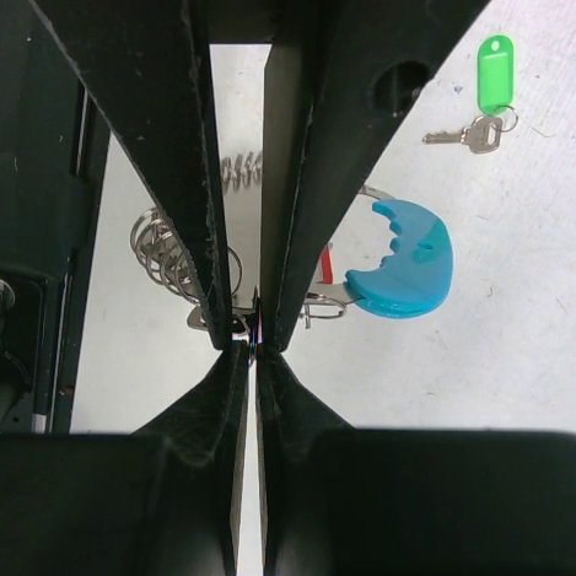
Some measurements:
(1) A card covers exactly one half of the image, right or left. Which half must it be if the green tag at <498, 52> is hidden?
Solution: right
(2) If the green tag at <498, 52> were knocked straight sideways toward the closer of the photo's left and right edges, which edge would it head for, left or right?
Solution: right
